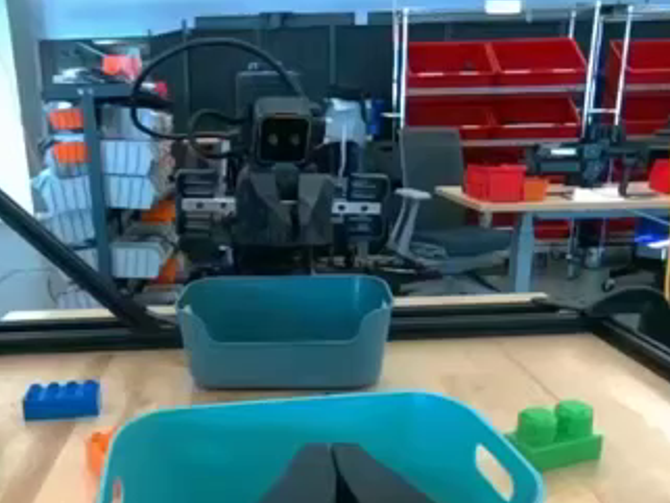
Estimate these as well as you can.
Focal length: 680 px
**Question:** Need to know: does aligning with the two-stud green block seen at <554, 437> require a leftward move of the jaws?
Options: No | Yes
**Answer:** No

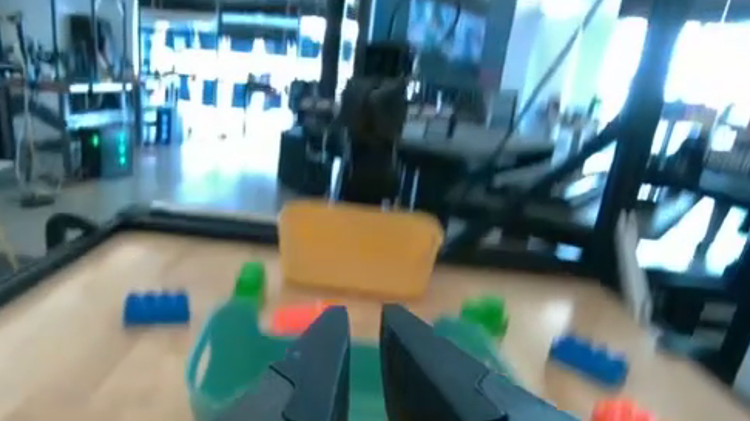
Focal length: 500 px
**Question:** Need to know: does aligning with the orange block seen at <621, 415> require a leftward move of the jaws?
Options: Yes | No
**Answer:** No

